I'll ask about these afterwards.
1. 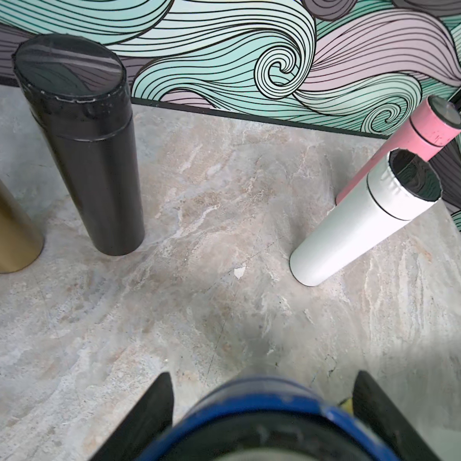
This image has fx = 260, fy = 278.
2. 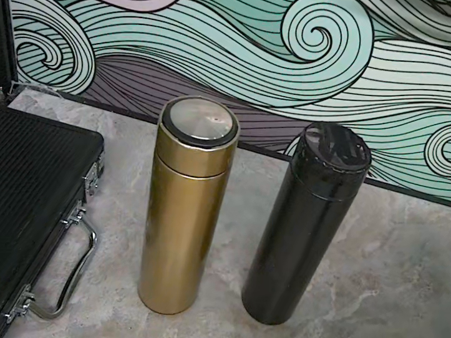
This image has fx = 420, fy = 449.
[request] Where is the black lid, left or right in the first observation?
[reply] Left.
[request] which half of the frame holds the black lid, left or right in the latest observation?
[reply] Right.
